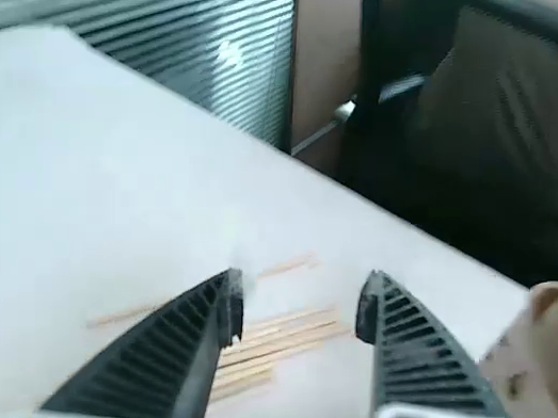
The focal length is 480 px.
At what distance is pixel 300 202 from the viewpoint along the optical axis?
0.479 m

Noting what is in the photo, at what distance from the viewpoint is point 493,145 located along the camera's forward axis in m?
0.604

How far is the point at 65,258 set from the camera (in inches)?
15.98

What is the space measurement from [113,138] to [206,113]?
4.33 inches

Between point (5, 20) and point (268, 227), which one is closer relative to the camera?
point (268, 227)

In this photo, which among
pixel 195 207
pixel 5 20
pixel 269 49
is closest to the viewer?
pixel 195 207

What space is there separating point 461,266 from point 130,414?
1.339 ft

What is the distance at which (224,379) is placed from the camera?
34.4cm

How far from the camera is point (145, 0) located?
0.801m

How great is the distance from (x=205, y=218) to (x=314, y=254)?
0.107 metres

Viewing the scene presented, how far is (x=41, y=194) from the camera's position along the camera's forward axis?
450mm

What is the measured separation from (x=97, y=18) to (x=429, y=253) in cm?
62.7

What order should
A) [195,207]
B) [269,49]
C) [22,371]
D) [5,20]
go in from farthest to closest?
[269,49] → [5,20] → [195,207] → [22,371]

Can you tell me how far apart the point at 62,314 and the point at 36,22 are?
0.515 meters

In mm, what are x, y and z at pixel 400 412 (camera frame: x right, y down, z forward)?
(20, 33, 82)

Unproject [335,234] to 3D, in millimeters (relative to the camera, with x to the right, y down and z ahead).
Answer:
(53, 23, 457)

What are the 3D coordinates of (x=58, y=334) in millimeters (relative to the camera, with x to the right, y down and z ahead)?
(-165, 94, 357)

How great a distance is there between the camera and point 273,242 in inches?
17.45

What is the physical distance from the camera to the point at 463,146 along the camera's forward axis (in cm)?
63.8

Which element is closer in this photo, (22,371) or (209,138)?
(22,371)

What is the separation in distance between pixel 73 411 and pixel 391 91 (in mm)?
657

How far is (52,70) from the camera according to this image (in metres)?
0.579
